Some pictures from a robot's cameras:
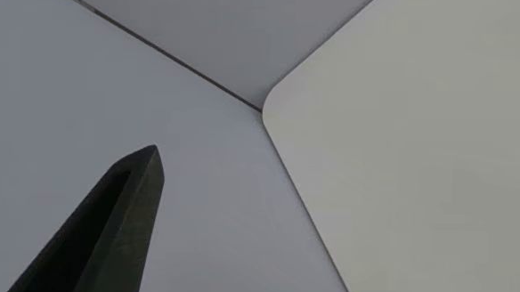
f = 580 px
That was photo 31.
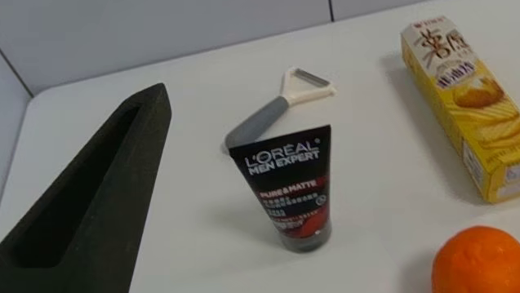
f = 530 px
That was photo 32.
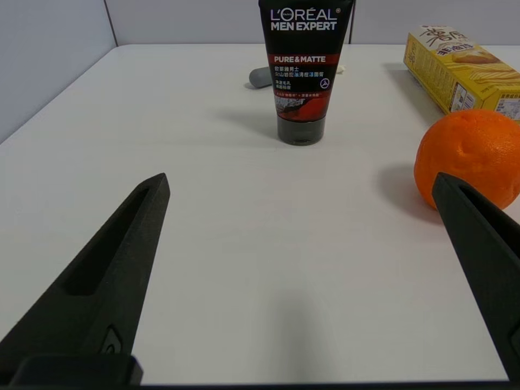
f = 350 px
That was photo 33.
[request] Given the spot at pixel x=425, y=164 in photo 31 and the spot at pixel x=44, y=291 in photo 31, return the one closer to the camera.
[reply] The nearer one is the spot at pixel x=44, y=291 in photo 31.
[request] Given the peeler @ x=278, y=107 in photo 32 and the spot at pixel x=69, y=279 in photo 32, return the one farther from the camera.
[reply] The peeler @ x=278, y=107 in photo 32.
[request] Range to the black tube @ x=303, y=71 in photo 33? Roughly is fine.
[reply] That's 305 mm.
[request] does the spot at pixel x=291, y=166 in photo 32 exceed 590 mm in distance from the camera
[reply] no
